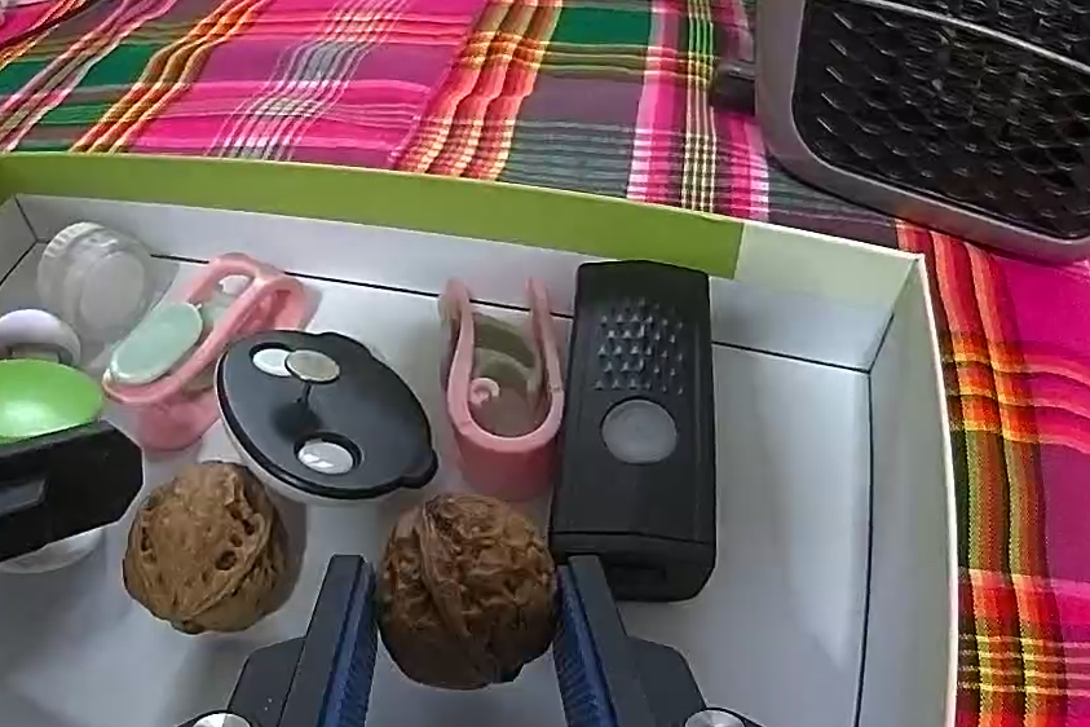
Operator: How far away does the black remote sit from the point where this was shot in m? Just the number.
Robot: 0.132
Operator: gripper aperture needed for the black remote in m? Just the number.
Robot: 0.026
